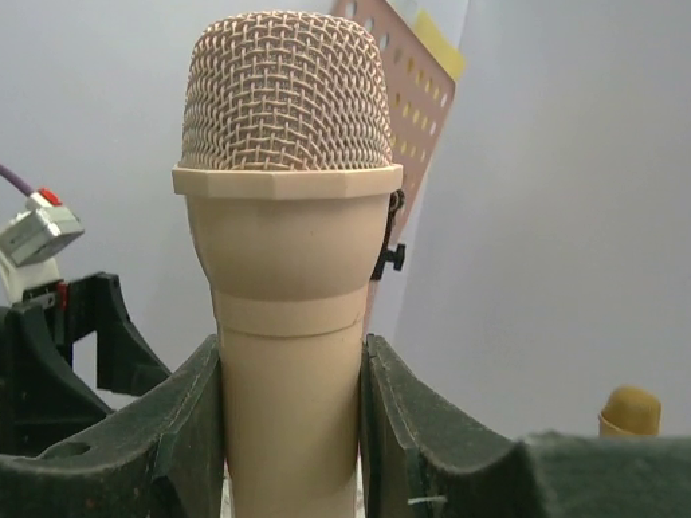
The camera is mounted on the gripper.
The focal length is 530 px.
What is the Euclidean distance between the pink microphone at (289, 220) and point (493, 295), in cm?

79.1 cm

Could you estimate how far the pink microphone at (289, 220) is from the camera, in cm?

10.0 cm

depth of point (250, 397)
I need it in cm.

11.5 cm

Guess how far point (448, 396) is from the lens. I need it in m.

0.914 m

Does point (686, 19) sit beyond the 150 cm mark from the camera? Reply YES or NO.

NO

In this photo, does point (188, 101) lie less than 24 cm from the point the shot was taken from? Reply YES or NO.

YES

